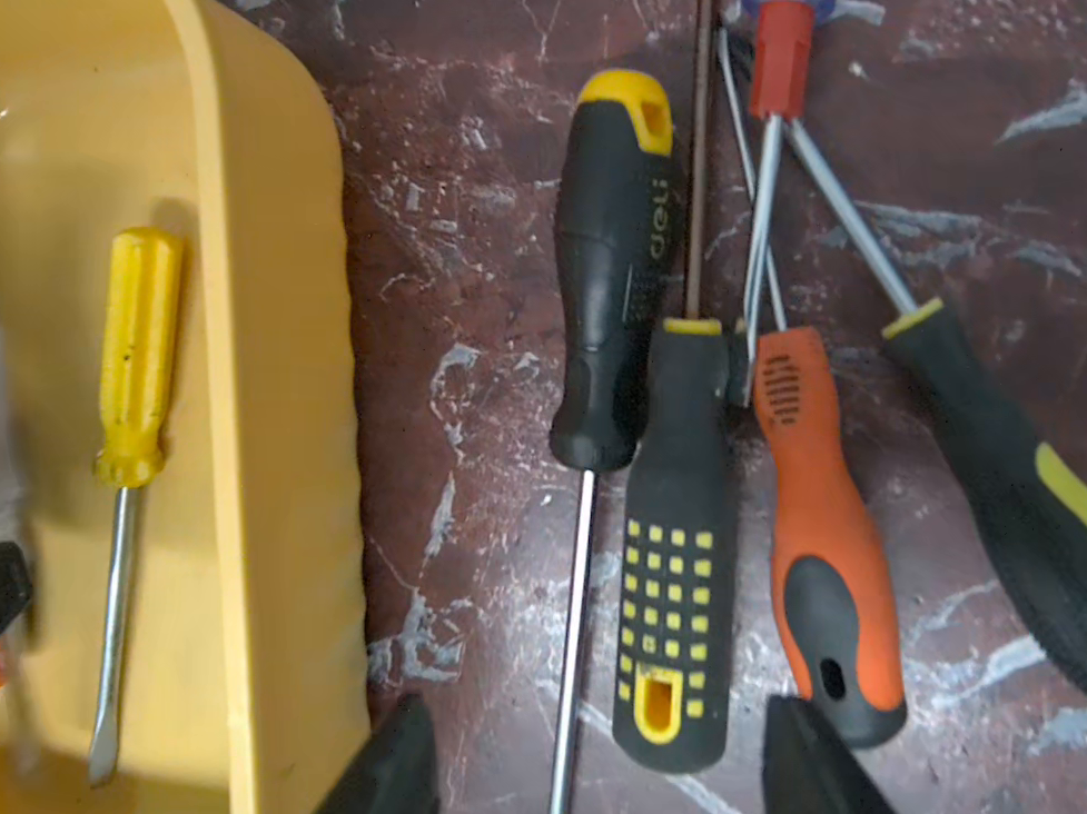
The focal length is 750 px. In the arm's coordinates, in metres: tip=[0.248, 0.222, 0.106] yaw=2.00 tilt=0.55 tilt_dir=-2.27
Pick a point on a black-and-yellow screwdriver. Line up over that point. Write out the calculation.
Black-and-yellow screwdriver: pixel (681, 494)
Going straight down, the gripper lands at: (679, 569)
Offset right in the picture ≈ 0.000 m
Offset up in the picture ≈ 0.014 m
Picture right, in the arm's axes = (cos(yaw), sin(yaw)) = (cos(2.00), sin(2.00)) = (-0.416, 0.909)
Picture up, in the arm's axes = (-sin(yaw), cos(yaw)) = (-0.909, -0.416)
Move = offset right · picture right + offset up · picture up = 0.000 · (-0.416, 0.909) + 0.014 · (-0.909, -0.416) = (-0.013, -0.006) m
New position = tip + move = (0.248, 0.222) + (-0.013, -0.006) = (0.235, 0.216) m
Distance to move = √((-0.013)² + (-0.006)²) = 0.014 m
Lined up already (within 0.02 m)? 0.014 < 0.02, so yes
